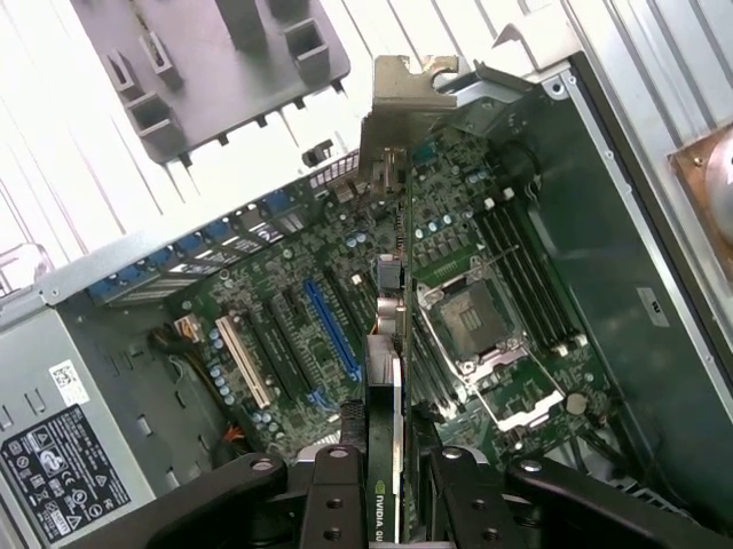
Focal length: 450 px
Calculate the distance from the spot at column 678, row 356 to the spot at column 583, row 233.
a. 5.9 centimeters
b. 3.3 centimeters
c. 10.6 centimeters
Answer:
c.
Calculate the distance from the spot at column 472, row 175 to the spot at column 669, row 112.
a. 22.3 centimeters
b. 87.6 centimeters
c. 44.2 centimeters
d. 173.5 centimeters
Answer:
a.
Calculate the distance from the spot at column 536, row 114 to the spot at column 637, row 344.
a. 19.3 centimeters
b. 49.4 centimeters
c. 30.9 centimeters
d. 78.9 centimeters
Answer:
a.
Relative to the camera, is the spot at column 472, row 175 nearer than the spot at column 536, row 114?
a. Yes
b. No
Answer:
b.
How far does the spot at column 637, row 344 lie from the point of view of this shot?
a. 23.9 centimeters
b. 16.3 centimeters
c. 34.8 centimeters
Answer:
c.
